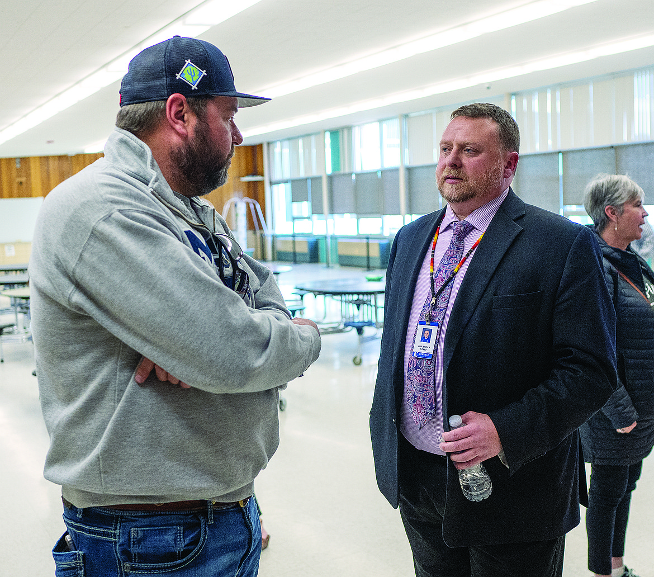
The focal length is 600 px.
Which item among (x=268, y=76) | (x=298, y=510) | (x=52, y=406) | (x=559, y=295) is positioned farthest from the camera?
(x=268, y=76)

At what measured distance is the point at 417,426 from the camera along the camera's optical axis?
5.68ft

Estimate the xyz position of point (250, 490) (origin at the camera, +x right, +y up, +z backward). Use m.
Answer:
(-0.16, -0.42, -1.25)

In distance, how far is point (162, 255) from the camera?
1005 millimetres

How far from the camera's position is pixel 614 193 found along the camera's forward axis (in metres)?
2.53

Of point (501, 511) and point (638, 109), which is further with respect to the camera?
point (638, 109)

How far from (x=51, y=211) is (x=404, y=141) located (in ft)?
49.5

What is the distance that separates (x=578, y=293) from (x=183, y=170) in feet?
3.35

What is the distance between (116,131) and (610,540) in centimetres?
237

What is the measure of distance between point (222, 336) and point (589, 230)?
3.59 ft

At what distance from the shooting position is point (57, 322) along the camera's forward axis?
1.06m

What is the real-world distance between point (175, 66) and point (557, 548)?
1.58 metres

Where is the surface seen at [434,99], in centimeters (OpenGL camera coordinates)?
(233, 410, -1306)

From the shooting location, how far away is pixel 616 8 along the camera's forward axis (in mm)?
7266

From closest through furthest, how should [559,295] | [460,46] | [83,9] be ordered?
[559,295]
[83,9]
[460,46]

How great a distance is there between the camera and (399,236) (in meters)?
2.10

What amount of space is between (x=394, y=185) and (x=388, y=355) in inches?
569

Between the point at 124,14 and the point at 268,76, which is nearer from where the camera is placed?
the point at 124,14

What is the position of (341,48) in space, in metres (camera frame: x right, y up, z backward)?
(0.22, 3.56, -8.93)

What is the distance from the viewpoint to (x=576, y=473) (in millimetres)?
1755

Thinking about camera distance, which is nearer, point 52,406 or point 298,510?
point 52,406

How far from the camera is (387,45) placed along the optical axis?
8953 millimetres

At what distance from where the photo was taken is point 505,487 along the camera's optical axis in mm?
1597
